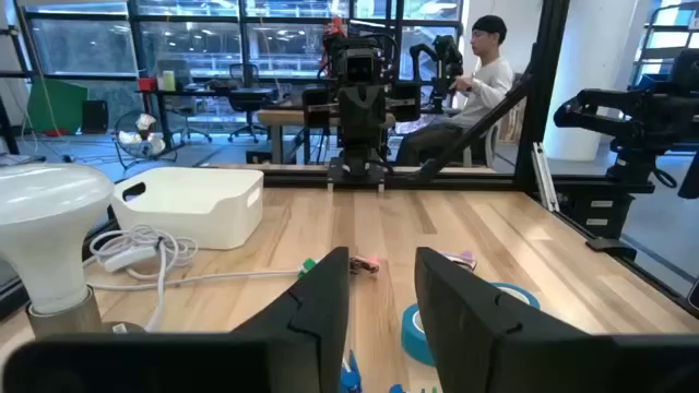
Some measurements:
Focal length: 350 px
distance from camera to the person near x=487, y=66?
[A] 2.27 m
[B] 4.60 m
A
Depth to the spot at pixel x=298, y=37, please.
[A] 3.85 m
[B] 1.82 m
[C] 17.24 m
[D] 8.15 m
A
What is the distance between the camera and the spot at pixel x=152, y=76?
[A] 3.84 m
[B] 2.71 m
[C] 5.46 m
A
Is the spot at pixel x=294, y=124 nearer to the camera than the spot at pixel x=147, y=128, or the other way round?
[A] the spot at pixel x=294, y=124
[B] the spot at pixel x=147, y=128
A
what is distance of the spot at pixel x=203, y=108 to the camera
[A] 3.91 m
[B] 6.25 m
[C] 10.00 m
A
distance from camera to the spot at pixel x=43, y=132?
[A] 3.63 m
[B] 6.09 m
A
